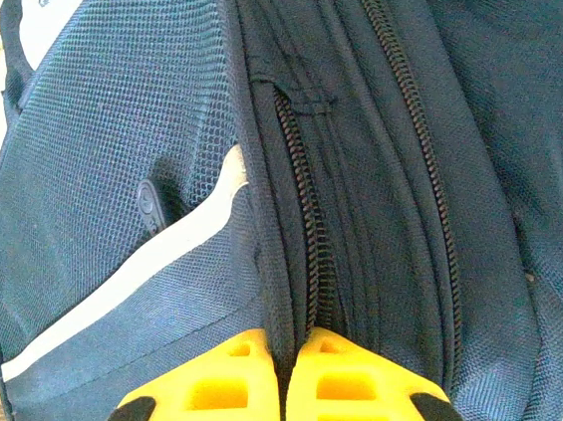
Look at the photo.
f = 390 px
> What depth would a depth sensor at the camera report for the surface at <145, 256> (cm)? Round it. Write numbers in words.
Thirteen centimetres.
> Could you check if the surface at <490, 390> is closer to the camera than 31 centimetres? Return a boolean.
True
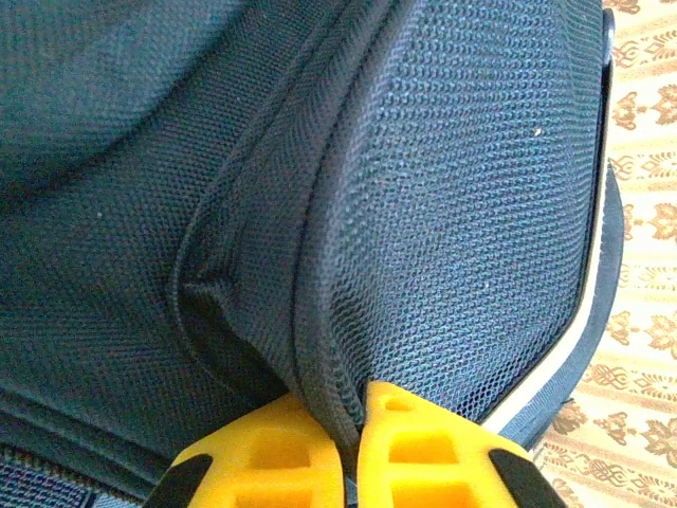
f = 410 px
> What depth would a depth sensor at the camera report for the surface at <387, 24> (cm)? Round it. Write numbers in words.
Eight centimetres.
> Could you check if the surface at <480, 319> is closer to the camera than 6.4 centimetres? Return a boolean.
False
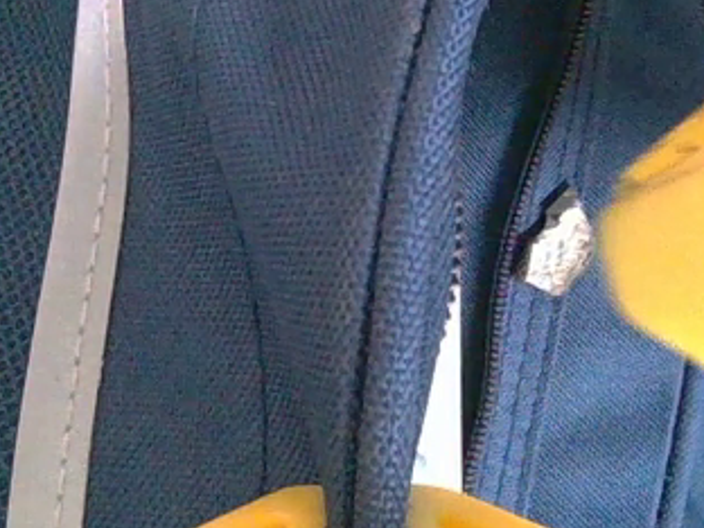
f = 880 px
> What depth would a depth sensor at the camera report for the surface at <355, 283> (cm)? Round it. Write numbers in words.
Eight centimetres.
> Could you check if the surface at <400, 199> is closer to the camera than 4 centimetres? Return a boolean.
False
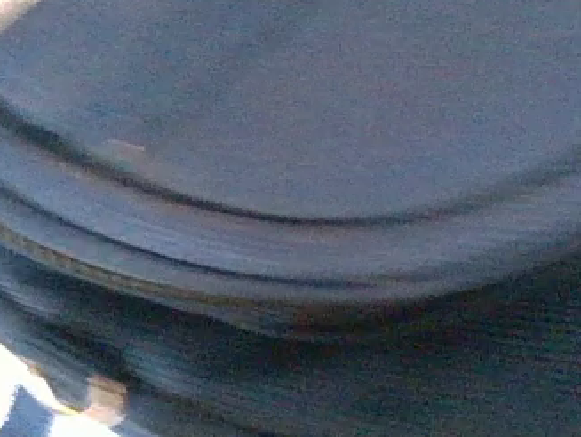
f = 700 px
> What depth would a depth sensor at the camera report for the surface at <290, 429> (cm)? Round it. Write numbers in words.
Seven centimetres.
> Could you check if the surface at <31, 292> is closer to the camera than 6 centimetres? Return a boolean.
False
